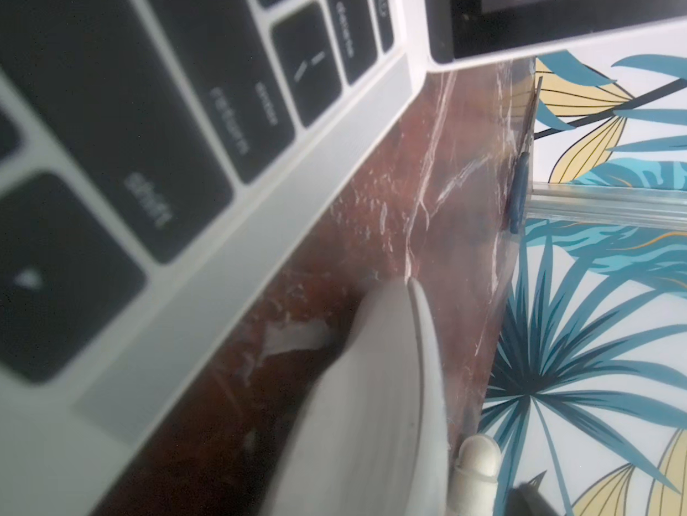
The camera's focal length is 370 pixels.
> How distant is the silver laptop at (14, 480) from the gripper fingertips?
7.5 cm
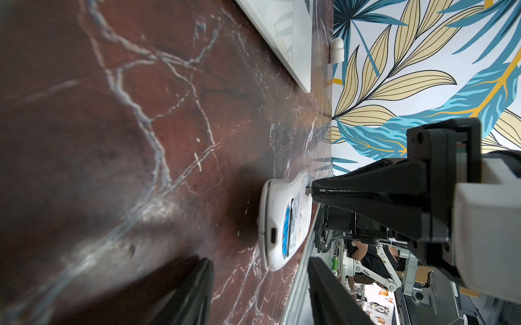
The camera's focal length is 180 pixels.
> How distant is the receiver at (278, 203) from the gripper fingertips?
3.4 cm
